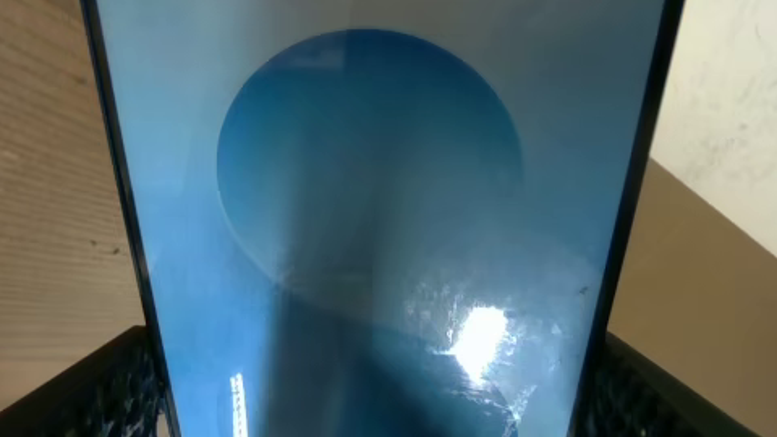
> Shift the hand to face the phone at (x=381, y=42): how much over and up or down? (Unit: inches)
0.1 inches right and 2.3 inches up in the end effector's frame.
